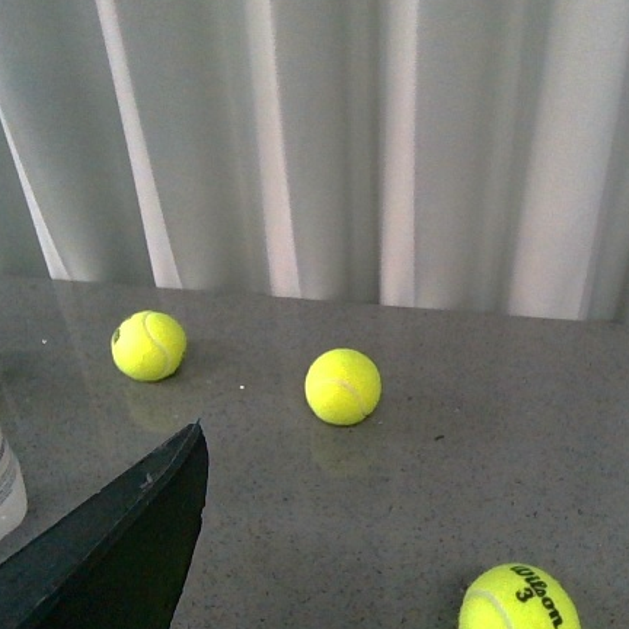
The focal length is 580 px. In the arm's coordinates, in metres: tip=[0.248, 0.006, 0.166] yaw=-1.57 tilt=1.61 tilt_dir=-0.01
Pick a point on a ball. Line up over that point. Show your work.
Ball: at (516, 613)
Where the gripper would land: below the picture
Offset right in the picture ≈ 0.054 m
Offset up in the picture ≈ 0.118 m
Picture right, in the arm's axes = (cos(yaw), sin(yaw)) = (cos(-1.57), sin(-1.57)) = (0.001, -1.000)
Picture up, in the arm's axes = (-sin(yaw), cos(yaw)) = (1.000, 0.001)
Move = offset right · picture right + offset up · picture up = 0.054 · (0.001, -1.000) + 0.118 · (1.000, 0.001) = (0.118, -0.054) m
Goal = tip + move = (0.248, 0.006) + (0.118, -0.054) = (0.366, -0.048) m
Distance to move = √(0.118² + (-0.054)²) = 0.130 m
Lined up to begin with (within 0.02 m)? 0.130 ≥ 0.02, so no
